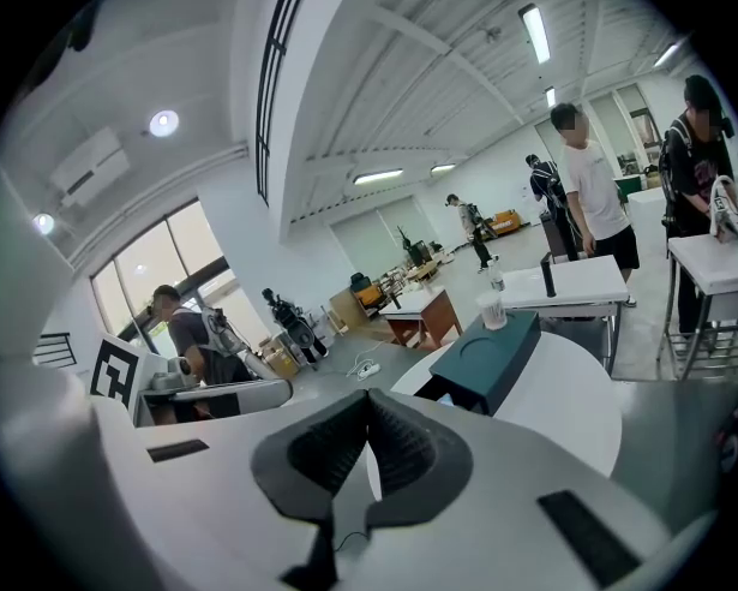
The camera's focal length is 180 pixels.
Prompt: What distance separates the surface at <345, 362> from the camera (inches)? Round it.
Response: 104 in or so.

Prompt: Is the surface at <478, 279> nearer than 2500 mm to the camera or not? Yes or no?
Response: No

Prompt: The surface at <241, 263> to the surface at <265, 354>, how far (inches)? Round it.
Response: ~83 in

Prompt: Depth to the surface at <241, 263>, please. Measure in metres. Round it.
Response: Roughly 3.59 m.

